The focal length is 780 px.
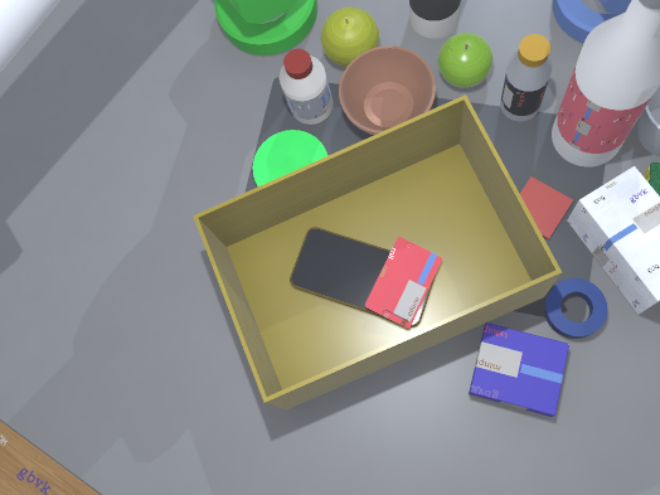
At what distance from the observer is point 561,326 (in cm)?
80.9

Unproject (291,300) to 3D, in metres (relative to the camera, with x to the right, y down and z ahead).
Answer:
(-0.043, 0.059, 0.867)

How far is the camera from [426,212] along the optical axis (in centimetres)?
87.4

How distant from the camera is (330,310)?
0.859 metres

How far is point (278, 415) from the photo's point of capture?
2.764 feet

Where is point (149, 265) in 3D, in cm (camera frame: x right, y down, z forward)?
(-21.1, 2.1, 90.4)

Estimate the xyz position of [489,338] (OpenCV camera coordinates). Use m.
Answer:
(0.164, 0.093, 0.809)

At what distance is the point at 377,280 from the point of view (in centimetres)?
84.1

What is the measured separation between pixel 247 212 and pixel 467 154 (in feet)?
0.839

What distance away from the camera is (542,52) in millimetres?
769

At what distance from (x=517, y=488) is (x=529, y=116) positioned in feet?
1.313

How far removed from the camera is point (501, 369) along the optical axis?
79.9 centimetres

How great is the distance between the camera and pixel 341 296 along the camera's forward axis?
85.3 cm

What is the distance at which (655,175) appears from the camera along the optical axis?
0.829 meters
